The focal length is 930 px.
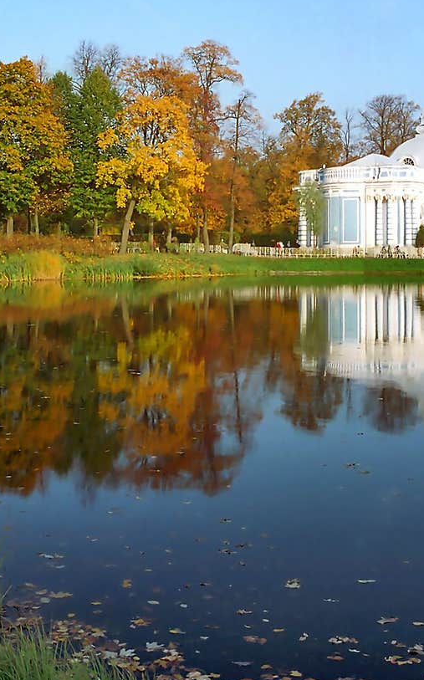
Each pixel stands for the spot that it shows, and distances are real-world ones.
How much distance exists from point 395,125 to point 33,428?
68505 mm

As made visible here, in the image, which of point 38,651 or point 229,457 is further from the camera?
point 229,457

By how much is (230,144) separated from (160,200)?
26.6ft

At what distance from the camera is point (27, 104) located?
39804mm

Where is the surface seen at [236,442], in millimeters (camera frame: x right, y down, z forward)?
(233, 959, 8893)

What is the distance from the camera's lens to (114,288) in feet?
104

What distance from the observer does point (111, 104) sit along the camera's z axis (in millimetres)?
48340

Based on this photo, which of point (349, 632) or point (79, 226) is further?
point (79, 226)

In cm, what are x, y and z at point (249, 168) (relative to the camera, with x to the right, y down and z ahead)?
(226, -1035, 5519)

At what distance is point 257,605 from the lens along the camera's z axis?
5.05 m

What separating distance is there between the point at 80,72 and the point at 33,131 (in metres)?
16.8

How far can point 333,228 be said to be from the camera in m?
61.2

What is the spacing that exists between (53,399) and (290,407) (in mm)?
2791

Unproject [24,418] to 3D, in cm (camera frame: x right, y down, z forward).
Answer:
(-197, 82, 998)

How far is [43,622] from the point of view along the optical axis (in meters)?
4.84

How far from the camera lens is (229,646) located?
180 inches

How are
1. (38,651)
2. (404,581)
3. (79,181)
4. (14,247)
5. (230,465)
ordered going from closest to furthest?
1. (38,651)
2. (404,581)
3. (230,465)
4. (14,247)
5. (79,181)

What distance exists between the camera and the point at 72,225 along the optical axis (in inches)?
2067

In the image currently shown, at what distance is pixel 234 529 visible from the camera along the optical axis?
634cm

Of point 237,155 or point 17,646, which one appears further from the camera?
point 237,155

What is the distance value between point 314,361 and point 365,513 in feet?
25.2

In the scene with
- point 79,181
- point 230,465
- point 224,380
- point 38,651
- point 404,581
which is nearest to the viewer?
point 38,651

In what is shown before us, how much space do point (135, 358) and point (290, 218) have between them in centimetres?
4754
